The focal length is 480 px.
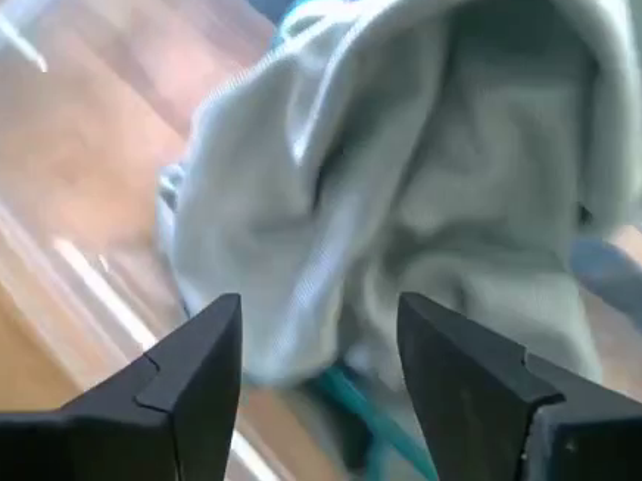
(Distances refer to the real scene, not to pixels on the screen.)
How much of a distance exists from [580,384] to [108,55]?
32.7cm

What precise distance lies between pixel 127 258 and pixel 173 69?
126 millimetres

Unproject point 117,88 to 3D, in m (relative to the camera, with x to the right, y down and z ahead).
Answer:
(-0.133, -0.099, 0.298)

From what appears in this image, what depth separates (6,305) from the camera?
27.4cm

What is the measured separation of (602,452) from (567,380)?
0.019 metres

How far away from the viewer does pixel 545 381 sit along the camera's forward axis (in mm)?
69

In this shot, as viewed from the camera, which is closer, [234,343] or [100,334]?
[234,343]

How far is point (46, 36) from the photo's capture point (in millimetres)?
305

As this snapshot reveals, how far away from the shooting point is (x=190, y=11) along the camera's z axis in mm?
307

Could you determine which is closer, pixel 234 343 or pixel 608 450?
pixel 608 450

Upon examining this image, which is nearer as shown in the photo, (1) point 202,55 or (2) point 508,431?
(2) point 508,431

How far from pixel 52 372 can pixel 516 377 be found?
278 mm

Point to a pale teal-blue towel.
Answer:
[420, 159]

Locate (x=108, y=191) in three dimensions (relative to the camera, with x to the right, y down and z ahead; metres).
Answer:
(-0.133, -0.030, 0.287)

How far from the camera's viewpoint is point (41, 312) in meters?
0.274

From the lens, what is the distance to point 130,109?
0.296 metres

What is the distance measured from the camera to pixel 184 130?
0.962 ft

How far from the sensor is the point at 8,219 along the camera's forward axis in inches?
11.15
